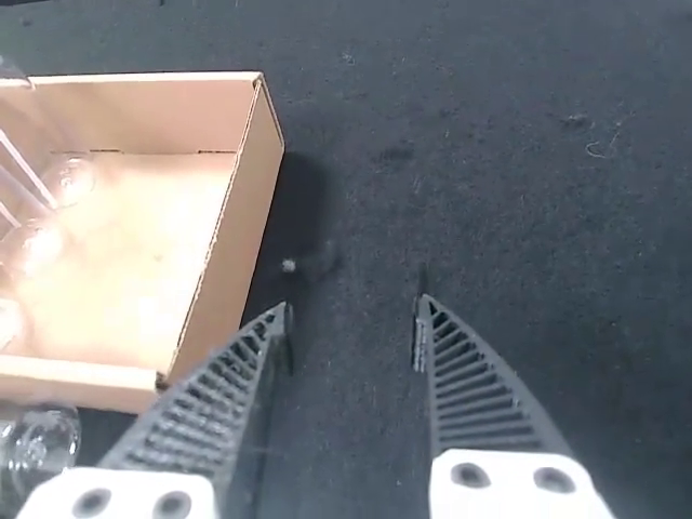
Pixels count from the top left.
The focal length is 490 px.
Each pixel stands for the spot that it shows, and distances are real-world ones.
- the spot at pixel (119,277) ↔ the spot at pixel (396,31) distance: 24.8 cm
- the spot at pixel (52,333) depth: 25.4 cm
- measured depth of the spot at pixel (324,234): 26.5 cm
- the spot at pixel (396,31) depth (from camera): 34.9 cm
- direct distance the spot at pixel (640,29)–the spot at pixel (52,333): 39.3 cm
- the spot at pixel (277,158) z-depth: 28.6 cm
- the spot at pixel (119,277) z-depth: 26.6 cm
- depth at the spot at pixel (267,137): 26.8 cm
